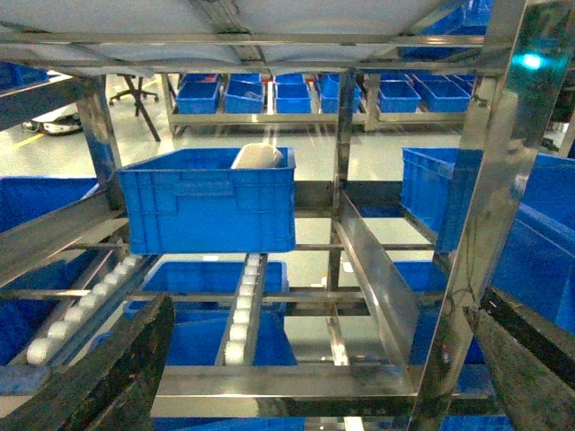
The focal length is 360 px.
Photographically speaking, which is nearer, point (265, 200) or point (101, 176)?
point (265, 200)

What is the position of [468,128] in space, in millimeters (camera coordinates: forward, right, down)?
(257, 122, -68)

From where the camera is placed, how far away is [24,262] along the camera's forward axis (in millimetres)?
694

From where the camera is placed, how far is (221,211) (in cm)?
65.2

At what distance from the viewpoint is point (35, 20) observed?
37.6 centimetres

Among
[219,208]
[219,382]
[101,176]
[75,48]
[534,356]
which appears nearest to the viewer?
[534,356]

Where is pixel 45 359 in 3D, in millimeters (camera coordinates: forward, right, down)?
(428, -296, 160)

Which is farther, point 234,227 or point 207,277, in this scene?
point 207,277

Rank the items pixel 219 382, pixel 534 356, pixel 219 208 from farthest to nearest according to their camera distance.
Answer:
pixel 219 208 → pixel 219 382 → pixel 534 356

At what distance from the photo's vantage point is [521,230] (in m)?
0.392

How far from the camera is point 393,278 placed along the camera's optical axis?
52.7 centimetres

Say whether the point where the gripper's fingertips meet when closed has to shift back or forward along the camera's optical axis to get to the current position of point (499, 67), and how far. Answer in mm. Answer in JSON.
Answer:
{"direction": "forward", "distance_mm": 122}

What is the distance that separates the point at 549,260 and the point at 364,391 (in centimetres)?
22.8

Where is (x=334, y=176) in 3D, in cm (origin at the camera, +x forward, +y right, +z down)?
(104.8, 11.1, -13.9)

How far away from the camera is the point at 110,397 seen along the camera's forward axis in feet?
0.232

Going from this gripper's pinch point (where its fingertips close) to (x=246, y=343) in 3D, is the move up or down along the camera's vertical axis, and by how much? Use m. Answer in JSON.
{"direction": "down", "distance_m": 0.130}

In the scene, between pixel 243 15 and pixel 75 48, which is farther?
pixel 75 48

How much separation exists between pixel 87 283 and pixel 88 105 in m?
0.477

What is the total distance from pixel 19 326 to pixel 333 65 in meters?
0.896

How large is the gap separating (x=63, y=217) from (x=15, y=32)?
0.486 meters

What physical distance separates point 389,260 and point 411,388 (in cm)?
21.1

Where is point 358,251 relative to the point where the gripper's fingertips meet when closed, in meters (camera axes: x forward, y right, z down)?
(0.652, 0.119, 0.034)

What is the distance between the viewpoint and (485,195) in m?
0.262

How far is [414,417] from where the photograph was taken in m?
0.391

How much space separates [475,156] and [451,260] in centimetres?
8.7

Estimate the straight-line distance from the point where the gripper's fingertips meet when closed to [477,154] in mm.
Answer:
204

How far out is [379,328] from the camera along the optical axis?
21.66 inches
